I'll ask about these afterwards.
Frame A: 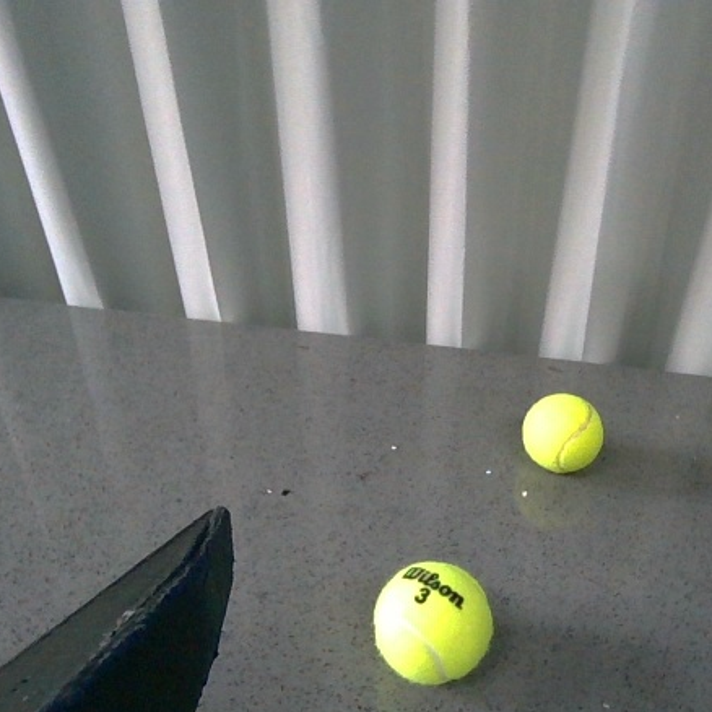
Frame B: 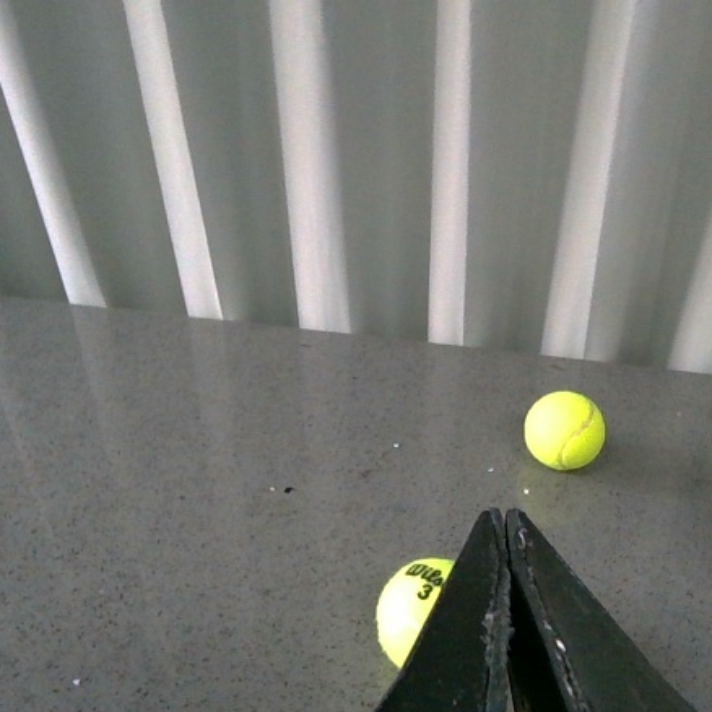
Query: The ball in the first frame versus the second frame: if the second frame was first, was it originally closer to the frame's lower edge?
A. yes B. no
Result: B. no
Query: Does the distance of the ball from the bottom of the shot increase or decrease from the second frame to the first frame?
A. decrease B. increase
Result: A. decrease
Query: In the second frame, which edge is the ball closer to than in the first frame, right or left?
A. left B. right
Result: B. right
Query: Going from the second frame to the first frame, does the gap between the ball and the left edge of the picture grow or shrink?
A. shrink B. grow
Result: A. shrink
